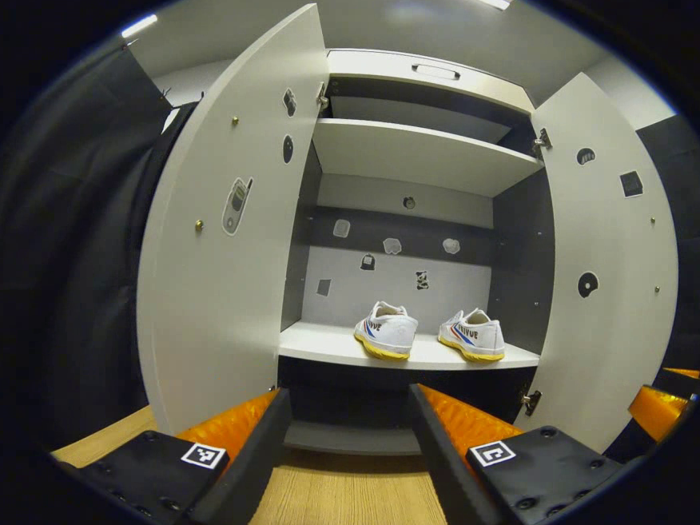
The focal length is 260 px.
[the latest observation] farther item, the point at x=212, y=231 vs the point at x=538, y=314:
the point at x=538, y=314
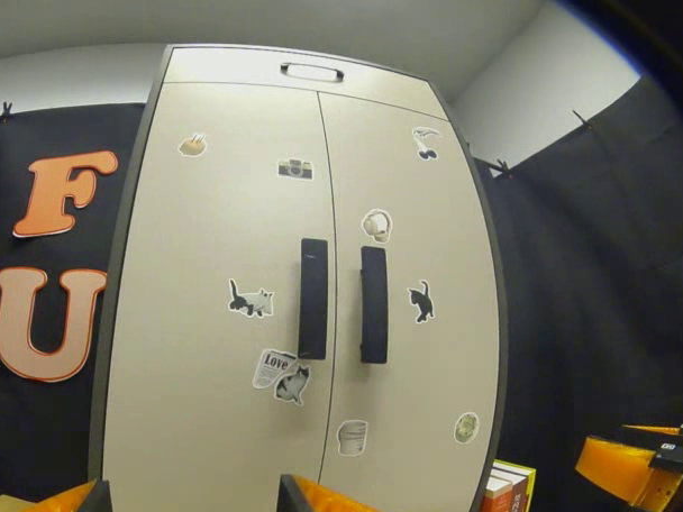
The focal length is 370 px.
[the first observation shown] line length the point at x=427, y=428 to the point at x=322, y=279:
53.9 cm
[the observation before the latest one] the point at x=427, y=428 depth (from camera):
9.3 cm
